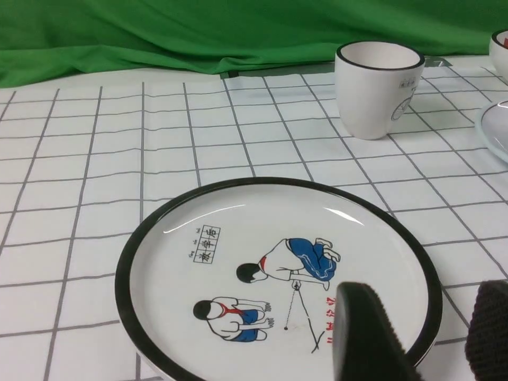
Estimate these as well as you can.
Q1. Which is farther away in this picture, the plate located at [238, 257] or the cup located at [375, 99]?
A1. the cup

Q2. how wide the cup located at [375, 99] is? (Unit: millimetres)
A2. around 69 millimetres

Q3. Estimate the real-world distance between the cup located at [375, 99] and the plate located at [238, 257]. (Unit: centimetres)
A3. around 20.6 centimetres

